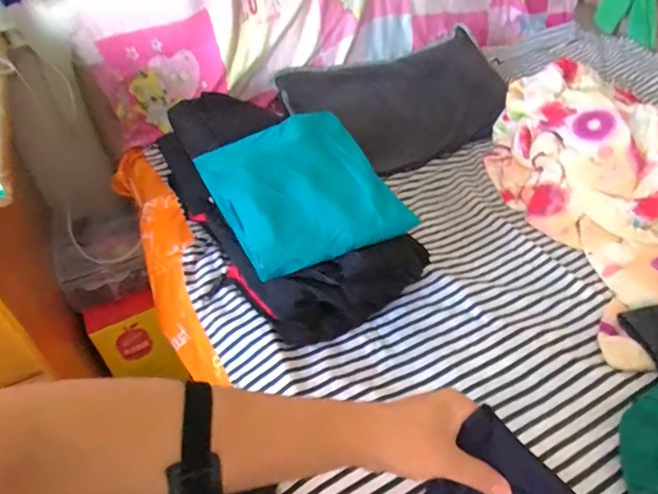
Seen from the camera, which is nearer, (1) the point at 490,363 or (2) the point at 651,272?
(1) the point at 490,363

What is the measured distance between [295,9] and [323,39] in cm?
11.0

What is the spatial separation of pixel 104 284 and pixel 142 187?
24.8 cm

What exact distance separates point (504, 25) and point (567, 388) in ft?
4.106

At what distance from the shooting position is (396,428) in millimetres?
374

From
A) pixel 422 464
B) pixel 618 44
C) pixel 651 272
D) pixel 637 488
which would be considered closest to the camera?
pixel 422 464

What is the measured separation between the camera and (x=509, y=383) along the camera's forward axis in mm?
654

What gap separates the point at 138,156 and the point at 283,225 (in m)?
0.564

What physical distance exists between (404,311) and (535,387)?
0.216m

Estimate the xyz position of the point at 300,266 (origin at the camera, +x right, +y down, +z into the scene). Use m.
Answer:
(-0.039, 0.027, 0.640)

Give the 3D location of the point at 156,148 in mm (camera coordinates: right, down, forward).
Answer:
(-381, -216, 1028)

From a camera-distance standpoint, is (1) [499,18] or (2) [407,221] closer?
(2) [407,221]

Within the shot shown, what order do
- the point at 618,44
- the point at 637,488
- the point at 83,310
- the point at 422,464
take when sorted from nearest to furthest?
the point at 422,464 → the point at 637,488 → the point at 83,310 → the point at 618,44

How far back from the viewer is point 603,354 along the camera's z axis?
0.679m

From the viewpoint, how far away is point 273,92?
1204 mm

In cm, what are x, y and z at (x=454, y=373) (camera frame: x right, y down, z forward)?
(17.9, 18.1, 66.5)

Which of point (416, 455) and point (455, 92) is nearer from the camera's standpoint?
point (416, 455)

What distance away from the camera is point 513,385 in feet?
2.139

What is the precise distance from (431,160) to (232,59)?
52.9cm

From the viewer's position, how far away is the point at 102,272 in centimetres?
93.2

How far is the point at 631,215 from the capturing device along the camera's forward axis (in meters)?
0.842

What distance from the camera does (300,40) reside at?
3.842ft

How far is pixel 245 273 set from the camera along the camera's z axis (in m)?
0.777
